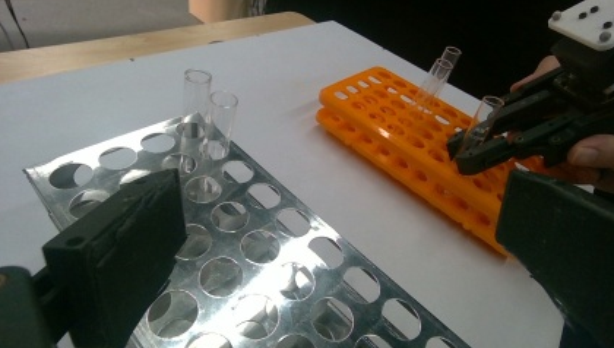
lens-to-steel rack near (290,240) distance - 6.3 in.
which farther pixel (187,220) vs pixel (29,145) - Pixel (29,145).
